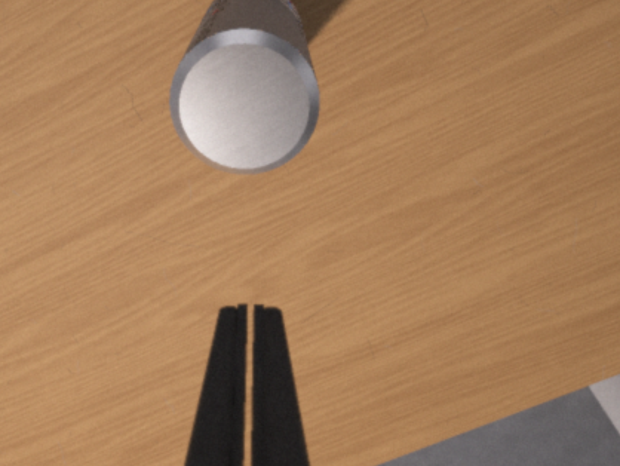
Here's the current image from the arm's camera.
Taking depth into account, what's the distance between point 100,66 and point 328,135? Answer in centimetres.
Estimated: 13.1 cm.
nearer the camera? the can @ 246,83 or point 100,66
The closer one is the can @ 246,83.
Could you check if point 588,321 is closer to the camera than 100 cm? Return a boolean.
True
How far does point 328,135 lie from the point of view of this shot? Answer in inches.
Maybe 14.7 in.
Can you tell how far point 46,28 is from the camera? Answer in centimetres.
It's about 33.7 cm away.
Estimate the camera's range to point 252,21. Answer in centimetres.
I'd estimate 23.1 cm.
